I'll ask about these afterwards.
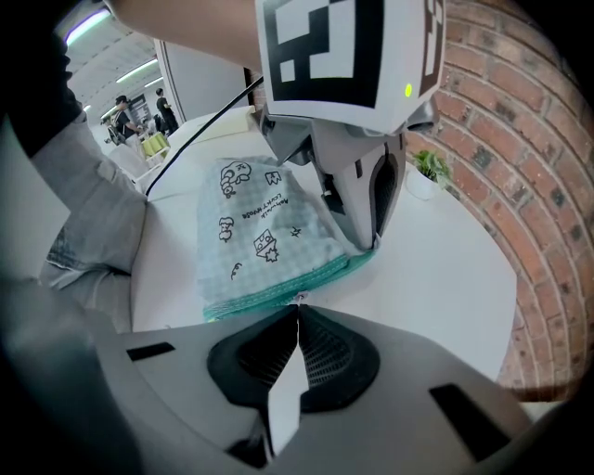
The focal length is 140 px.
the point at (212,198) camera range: 13.7 cm.
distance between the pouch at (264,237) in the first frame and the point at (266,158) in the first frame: 11.0 cm.
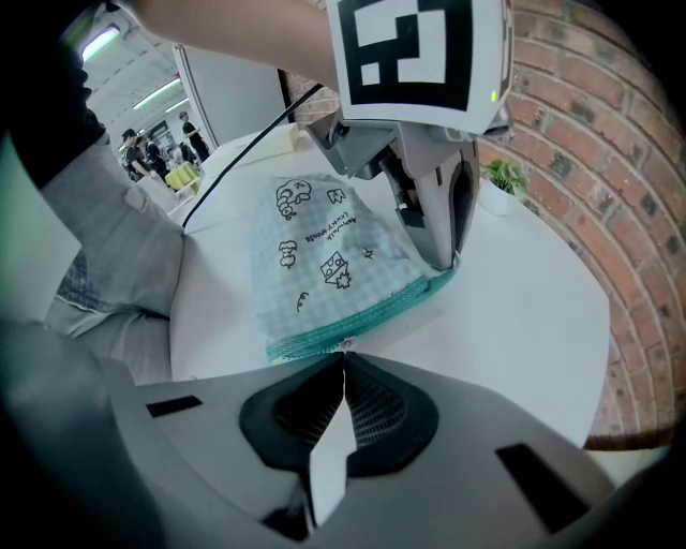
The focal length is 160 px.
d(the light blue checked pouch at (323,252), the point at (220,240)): 18.8 cm.
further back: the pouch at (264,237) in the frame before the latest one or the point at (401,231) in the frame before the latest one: The point at (401,231) in the frame before the latest one.
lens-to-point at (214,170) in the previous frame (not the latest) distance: 14.1 cm.
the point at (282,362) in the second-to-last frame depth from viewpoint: 7.7 cm.
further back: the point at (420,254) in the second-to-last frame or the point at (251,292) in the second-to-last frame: The point at (420,254) in the second-to-last frame.
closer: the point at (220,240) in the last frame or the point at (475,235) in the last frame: The point at (475,235) in the last frame.
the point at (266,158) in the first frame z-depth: 16.7 cm.
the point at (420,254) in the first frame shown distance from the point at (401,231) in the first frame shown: 4.0 cm.
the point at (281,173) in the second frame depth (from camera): 32.2 cm.
